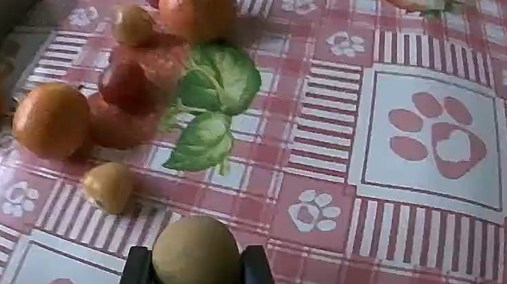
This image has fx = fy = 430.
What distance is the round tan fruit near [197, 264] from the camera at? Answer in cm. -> Estimated at 11.0 cm.
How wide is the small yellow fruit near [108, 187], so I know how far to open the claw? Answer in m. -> 0.021 m or so.
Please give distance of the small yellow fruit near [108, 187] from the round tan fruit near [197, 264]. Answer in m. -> Close to 0.067 m.
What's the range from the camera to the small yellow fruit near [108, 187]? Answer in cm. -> Depth: 16.5 cm.
